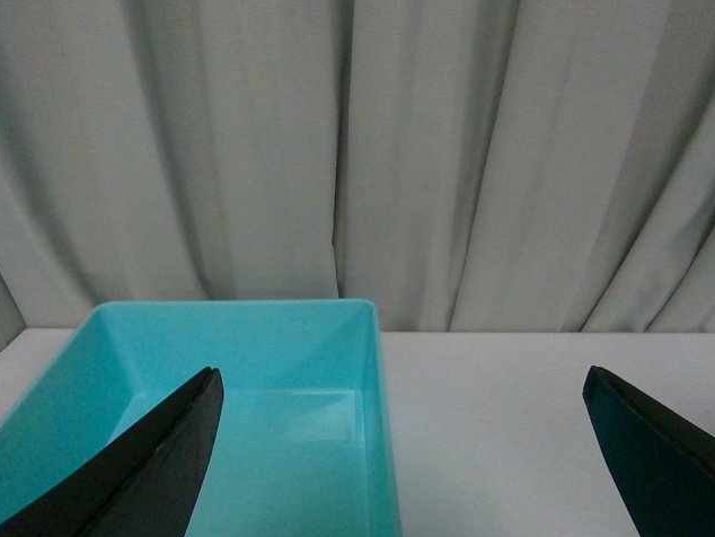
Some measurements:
How far away from the viewer does the teal bin at x=377, y=370 sit?
Answer:
Roughly 0.325 m
Ranking the spot at x=126, y=461 and the spot at x=439, y=456 by distance from the camera, which comes out farther?
Answer:
The spot at x=439, y=456
How far apart, point to point, are the teal bin at x=377, y=370 and the spot at x=38, y=256?
Answer:
Roughly 0.369 m
Judging from the image, how far is the spot at x=665, y=220 from the spot at x=50, y=153?
Answer:
Roughly 0.577 m
